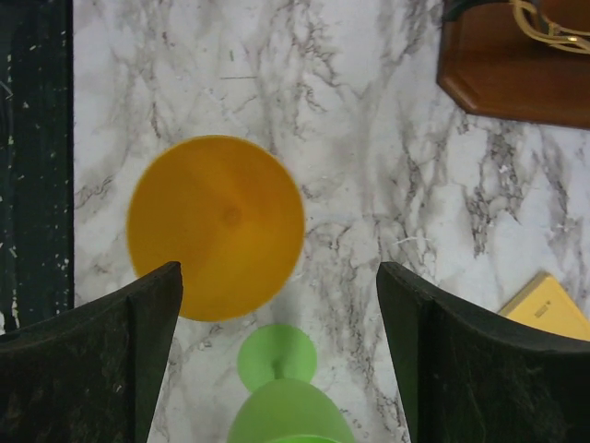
From the camera's point of view, is the point at (x=347, y=296) more than 80 centimeters away? (Y/N)
N.
Quick one: depth of the point at (x=159, y=74)? Measure in cm.
31.1 centimeters or so.
Tell me which of the point at (x=546, y=424) and the point at (x=411, y=256) is more distant from the lens.
The point at (x=411, y=256) sits farther back.
